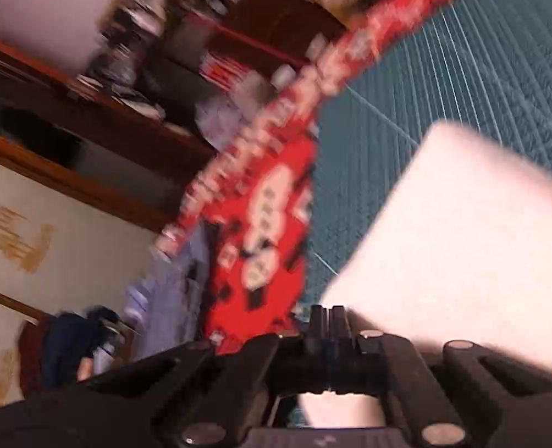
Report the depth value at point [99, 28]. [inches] roughly 74.6 in
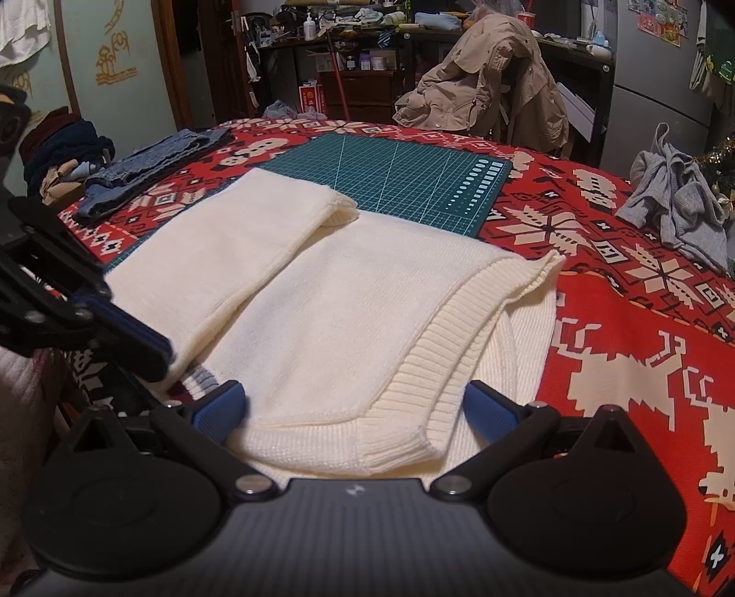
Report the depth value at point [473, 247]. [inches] roughly 8.6 in
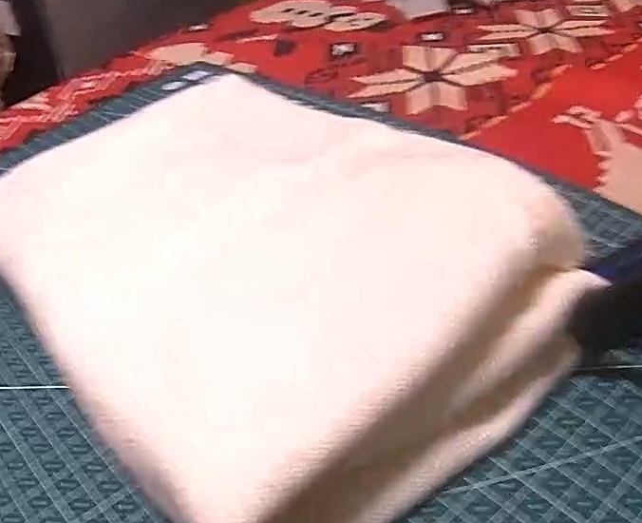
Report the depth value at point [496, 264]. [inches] roughly 7.1 in
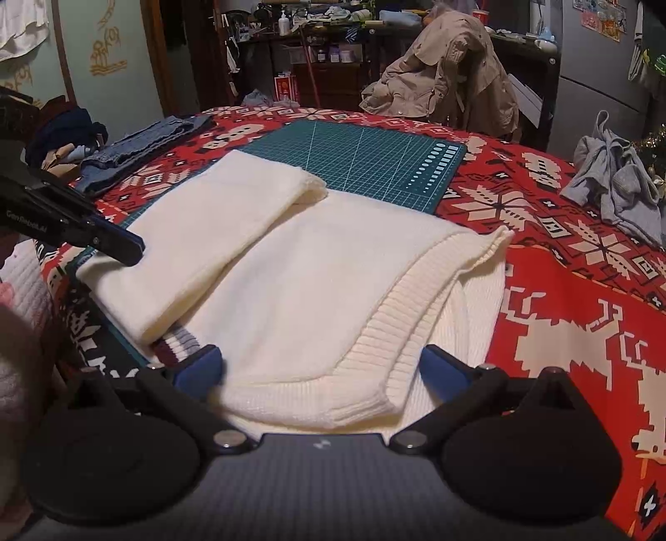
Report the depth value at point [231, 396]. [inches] roughly 5.4 in
